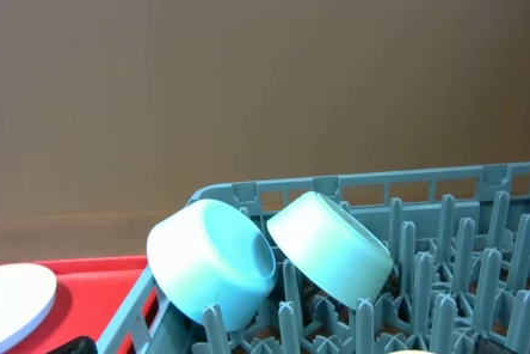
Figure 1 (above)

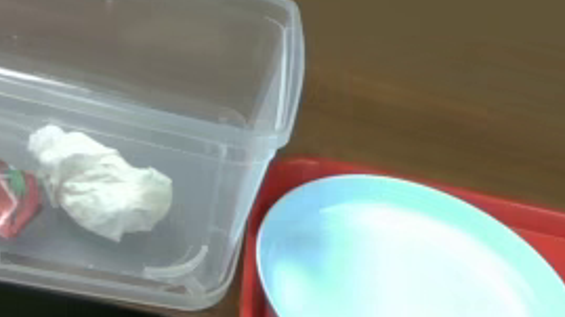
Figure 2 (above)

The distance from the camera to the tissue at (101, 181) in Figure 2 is 11.7 in.
